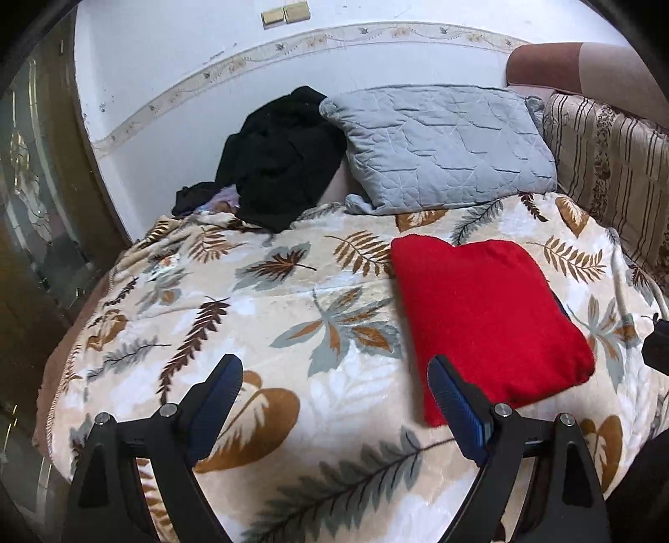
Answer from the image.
Prompt: Given the grey quilted pillow at (x=439, y=146) and the cream blanket at (x=251, y=334), return the one closer to the camera.
Response: cream blanket

Prompt: How much further from the camera does the spot at (x=469, y=231) appear to be than the folded red garment at (x=485, y=318) in cm? Leave out the unit.
Response: 22

Prompt: From the camera, how far is the spot at (x=419, y=477) in cm? Leave out the unit.
Response: 16

Prompt: Calculate the distance from the grey quilted pillow at (x=439, y=146) to the cream blanket at (x=251, y=334). Give it in cm. Leave out the unit.
Response: 52

Prompt: Between the spot at (x=219, y=347) and the spot at (x=413, y=348), what's closest to the camera?
Response: spot at (x=413, y=348)

Prompt: Depth reading at the spot at (x=452, y=95) in cm? Leave out the unit.
Response: 46

Prompt: How far into the scene is the spot at (x=145, y=163), counting from the camera in cm? Leave out the unit.
Response: 85

Prompt: Range to the spot at (x=130, y=348) in cm? Leave out the unit.
Response: 34

